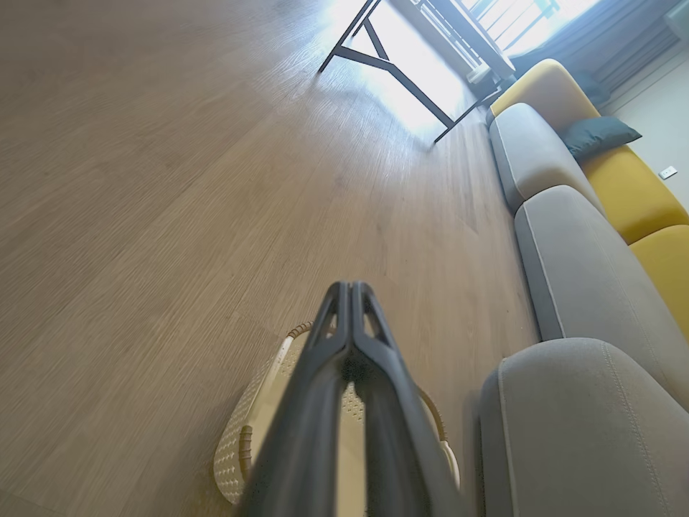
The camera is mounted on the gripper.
[request] Where along the depth axis is the basket @ <249, 437>, counting from the camera?
[reply] about 14.0 inches
[request] closest to cam between the dark cushion @ <596, 136> and the black-legged table @ <424, 99>?
[reply] the black-legged table
[request] What's the distance from my viewpoint to the seat @ <586, 431>?
[reply] about 22.1 inches
[request] The spot at <39, 296> or the spot at <473, 363>, farther from camera?
[reply] the spot at <473, 363>
[request] From the camera, how far is the spot at <102, 87>?
[reply] about 26.5 inches
[request] is the spot at <425, 27> further away than 61 inches from cam
(Y/N)
[reply] Y
[request] Estimate depth: the spot at <634, 314>.
[reply] about 39.1 inches
